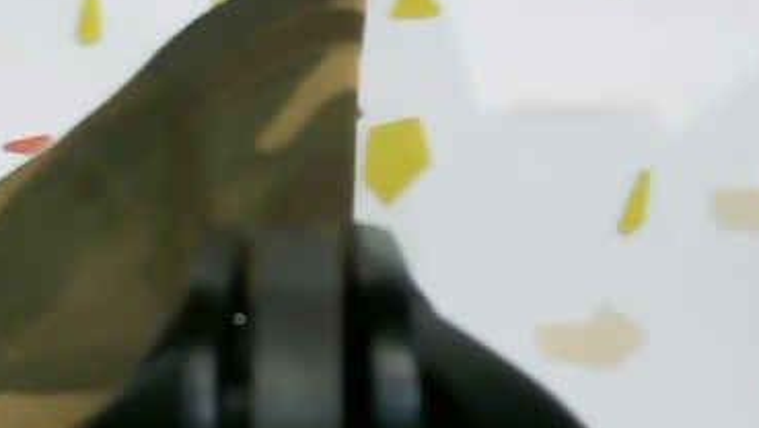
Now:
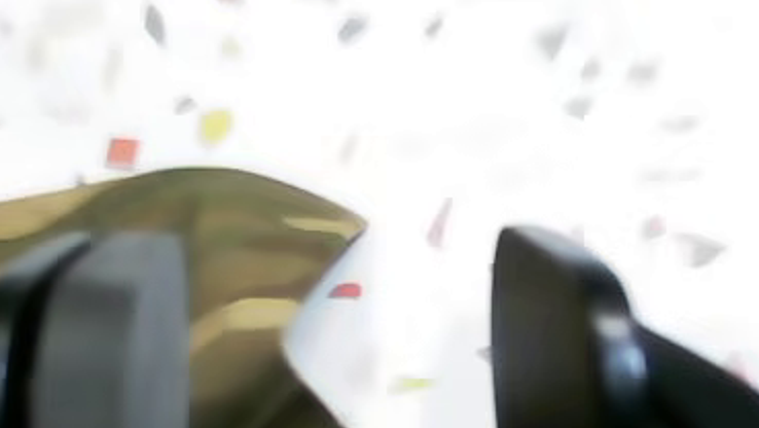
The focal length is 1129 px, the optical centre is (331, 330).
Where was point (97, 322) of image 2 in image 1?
moved
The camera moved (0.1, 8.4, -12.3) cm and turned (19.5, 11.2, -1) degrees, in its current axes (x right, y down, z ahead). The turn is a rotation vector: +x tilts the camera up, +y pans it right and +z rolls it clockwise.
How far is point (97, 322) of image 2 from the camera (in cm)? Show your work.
In image 1: it moved, so can't triangulate
Depth ≈ 8.8 cm
